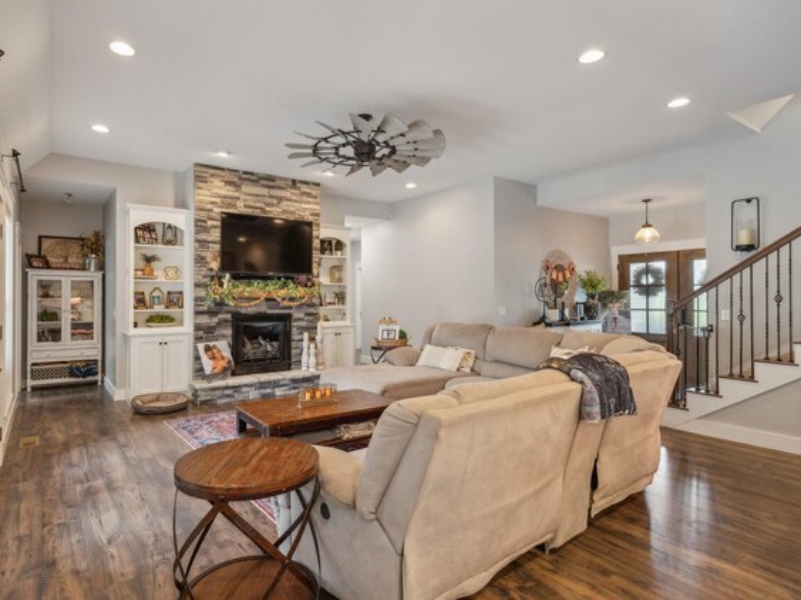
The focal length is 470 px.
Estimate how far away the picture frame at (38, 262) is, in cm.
663.3
